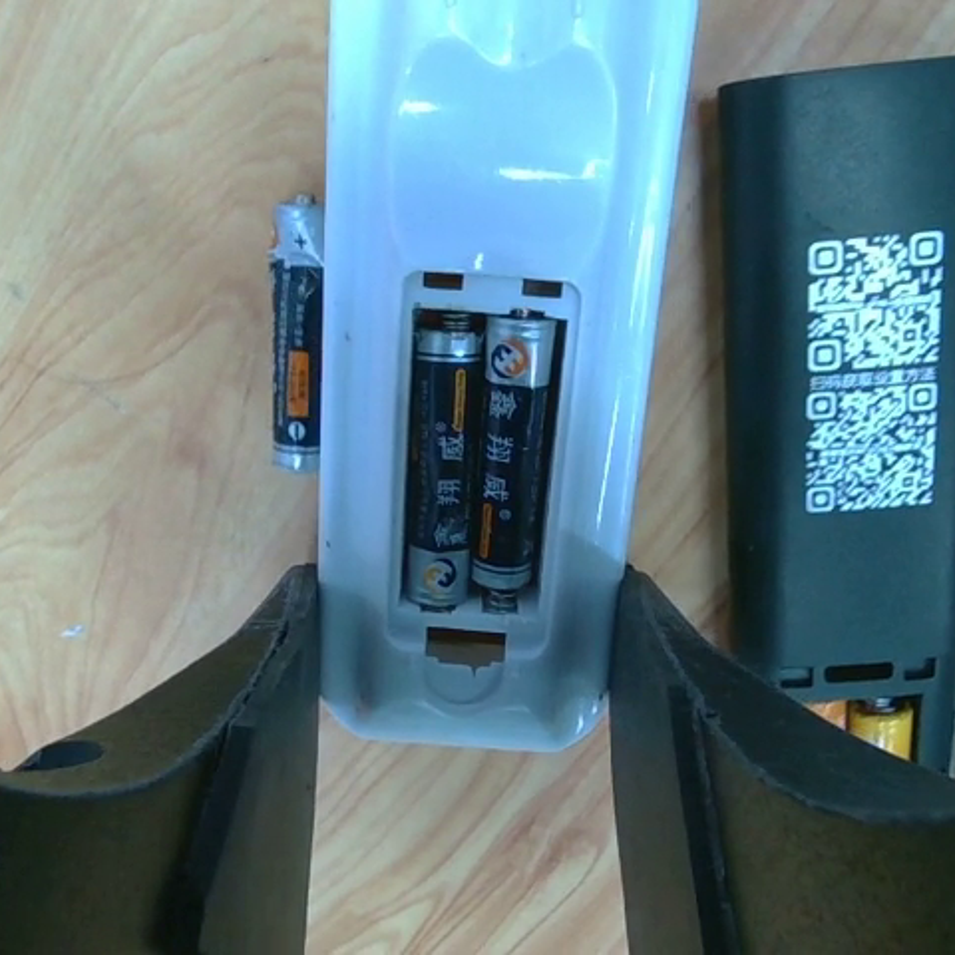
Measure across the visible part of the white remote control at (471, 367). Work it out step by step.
Actual span ≈ 4.7 cm
Edge pixels: (324, 358), (649, 378)
Span in pixels = √((649 − 324)² + (378 − 358)²) = 326 px
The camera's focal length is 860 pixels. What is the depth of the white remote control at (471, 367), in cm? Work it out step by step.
Depth = focal length × actual span ÷ span in pixels = 860 × 4.7 ÷ 326 = 12.4 cm
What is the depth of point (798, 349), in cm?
12.4
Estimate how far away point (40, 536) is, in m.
0.15
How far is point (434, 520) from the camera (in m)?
0.13
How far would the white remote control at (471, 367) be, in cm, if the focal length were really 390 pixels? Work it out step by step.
Depth = focal length × actual span ÷ span in pixels = 390 × 4.7 ÷ 326 = 5.6 cm
